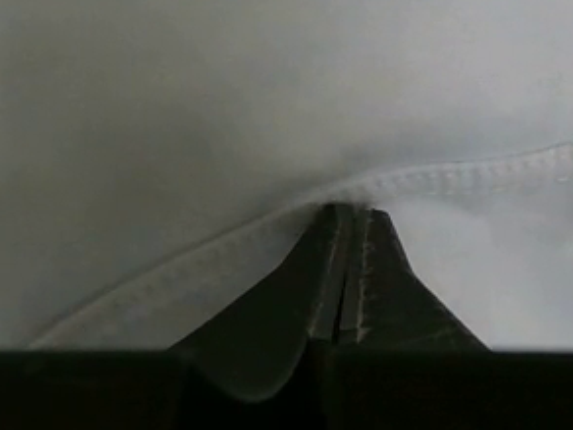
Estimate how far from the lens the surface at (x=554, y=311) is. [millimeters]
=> 176 mm.
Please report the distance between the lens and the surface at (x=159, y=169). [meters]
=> Estimated at 0.138 m.
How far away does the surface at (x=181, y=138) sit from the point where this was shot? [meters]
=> Depth: 0.137 m.
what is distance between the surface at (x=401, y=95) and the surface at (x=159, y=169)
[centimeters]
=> That's roughly 4.6 cm.
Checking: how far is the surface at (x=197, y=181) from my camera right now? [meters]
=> Maybe 0.141 m.
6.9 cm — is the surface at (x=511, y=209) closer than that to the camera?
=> nope
